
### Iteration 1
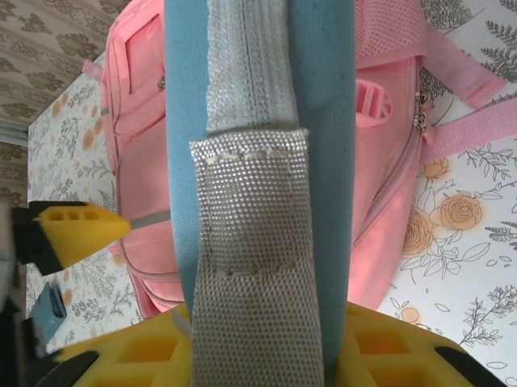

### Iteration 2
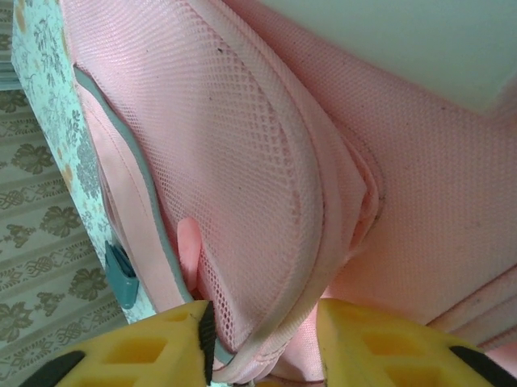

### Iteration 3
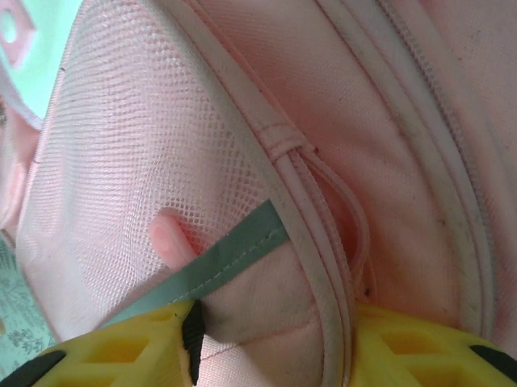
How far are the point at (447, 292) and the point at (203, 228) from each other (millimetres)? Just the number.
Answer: 66
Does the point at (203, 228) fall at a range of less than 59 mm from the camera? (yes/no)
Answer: no
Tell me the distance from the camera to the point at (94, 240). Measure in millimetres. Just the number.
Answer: 125
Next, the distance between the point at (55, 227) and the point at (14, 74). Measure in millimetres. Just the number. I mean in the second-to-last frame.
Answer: 325
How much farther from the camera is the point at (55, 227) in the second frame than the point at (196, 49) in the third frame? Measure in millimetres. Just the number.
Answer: 558
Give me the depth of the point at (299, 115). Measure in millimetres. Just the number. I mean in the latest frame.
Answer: 87
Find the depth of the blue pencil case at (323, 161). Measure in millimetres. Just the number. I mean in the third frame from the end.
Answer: 63
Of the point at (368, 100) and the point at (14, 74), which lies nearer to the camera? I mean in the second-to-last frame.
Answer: point at (368, 100)
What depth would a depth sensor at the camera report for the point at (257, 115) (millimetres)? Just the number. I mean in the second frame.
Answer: 76
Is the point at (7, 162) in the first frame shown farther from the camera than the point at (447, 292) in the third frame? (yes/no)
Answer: yes
